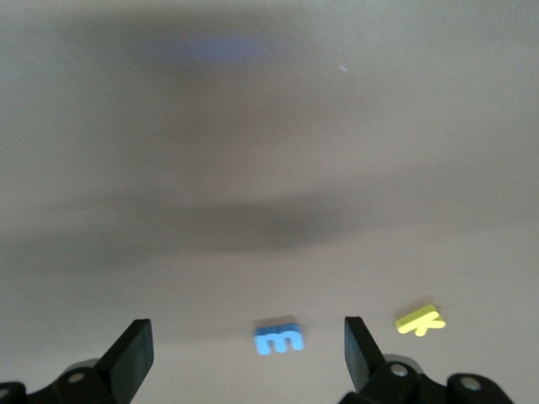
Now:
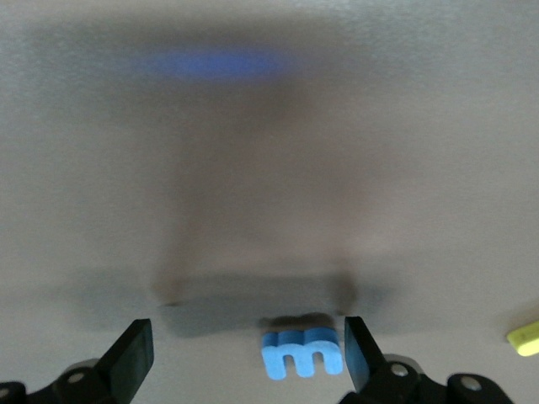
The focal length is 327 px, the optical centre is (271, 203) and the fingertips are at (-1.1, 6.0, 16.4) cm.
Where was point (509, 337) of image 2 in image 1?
[397, 322]
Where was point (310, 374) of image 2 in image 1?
[283, 351]
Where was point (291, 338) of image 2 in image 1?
[272, 330]
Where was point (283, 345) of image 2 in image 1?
[267, 335]
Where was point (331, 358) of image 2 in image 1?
[296, 341]
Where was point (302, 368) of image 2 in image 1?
[279, 347]
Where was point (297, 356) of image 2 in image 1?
[275, 340]
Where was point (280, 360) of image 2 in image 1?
[265, 343]
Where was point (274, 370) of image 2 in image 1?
[262, 349]
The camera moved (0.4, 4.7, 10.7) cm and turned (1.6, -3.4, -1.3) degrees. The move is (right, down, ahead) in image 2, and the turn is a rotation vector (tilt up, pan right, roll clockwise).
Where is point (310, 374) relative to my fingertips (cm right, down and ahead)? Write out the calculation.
Same point in image 1: (283, 351)
Lens distortion: small, but there's too little parallax to triangulate reliably
Depth ≈ 15.2 cm
Right of the camera ≈ 1.8 cm
Down from the camera ≈ 8.1 cm
From the fingertips = (right, down, depth) - fingertips = (1.8, 8.1, 15.2) - (-1.1, 6.0, 16.4) = (2.9, 2.1, -1.2) cm
If I closed now, would that point be between the fingertips? no
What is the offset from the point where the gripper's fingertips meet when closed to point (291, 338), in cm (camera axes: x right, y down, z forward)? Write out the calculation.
Same point in image 1: (272, 330)
Lens distortion: small
Corrected for the turn = (272, 330) rotated by (-1.6, 3.4, 1.3) degrees = (289, 341)
Shift in y = 341 - 338 = 3 px, too small to triangulate
Depth ≈ 14.6 cm
Right of the camera = (x - centre x) × depth / focal length = (291 - 271) × 14.6 / 327 = 0.9 cm
Down from the camera = (y - centre y) × depth / focal length = (338 - 203) × 14.6 / 327 = 6.0 cm
From the fingertips = (right, down, depth) - fingertips = (0.9, 6.0, 14.6) - (-1.1, 6.0, 16.4) = (2.0, 0.0, -1.8) cm
If I closed now, would that point be between the fingertips? yes
